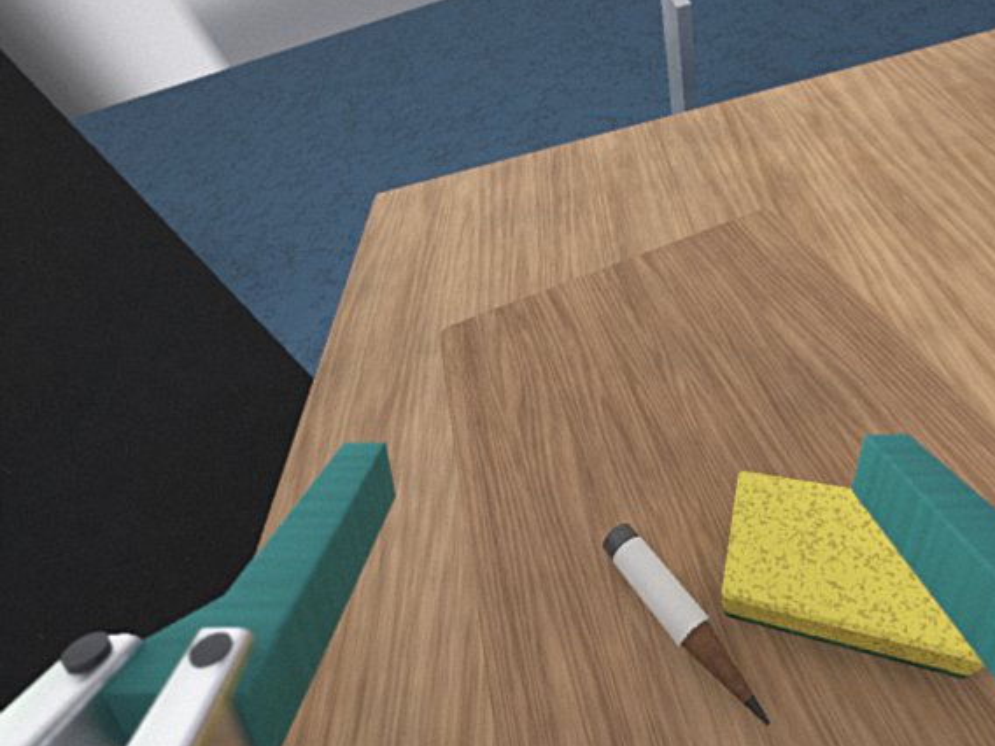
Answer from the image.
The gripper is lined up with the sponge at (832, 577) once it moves 0.097 m to the right and 0.105 m down.
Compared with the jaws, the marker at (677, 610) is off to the right.
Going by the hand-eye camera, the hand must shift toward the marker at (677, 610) down.
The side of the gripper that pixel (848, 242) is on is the right.
